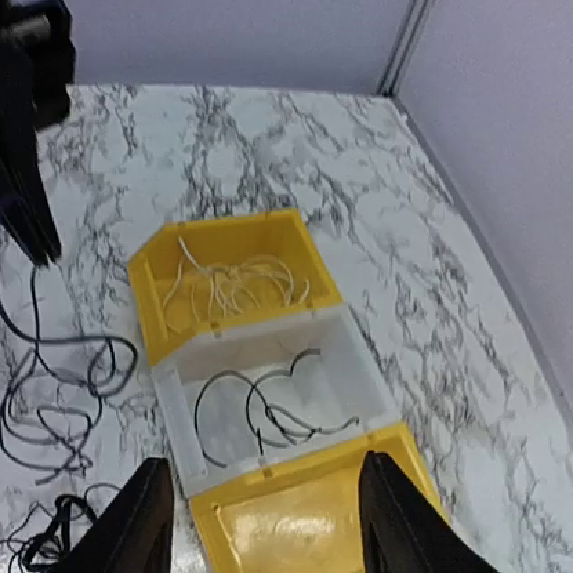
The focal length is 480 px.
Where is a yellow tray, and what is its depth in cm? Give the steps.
Pixel: (234, 240)
Edge pixels: (137, 302), (313, 244)
Apparent span = √((313 - 137)² + (302 - 244)²) = 185 px
True span ≈ 17.9 cm
Distance from the camera = focal length × true span / apparent span = 480 × 17.9 / 185 = 46.4 cm
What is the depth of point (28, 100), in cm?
16.2
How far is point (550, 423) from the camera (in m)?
0.47
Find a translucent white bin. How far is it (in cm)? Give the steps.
Pixel: (334, 390)
Edge pixels: (165, 426), (369, 353)
Apparent span = √((369 - 165)² + (426 - 353)²) = 217 px
True span ≈ 18.4 cm
Distance from the camera = focal length × true span / apparent span = 480 × 18.4 / 217 = 40.7 cm
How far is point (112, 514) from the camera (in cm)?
7.0
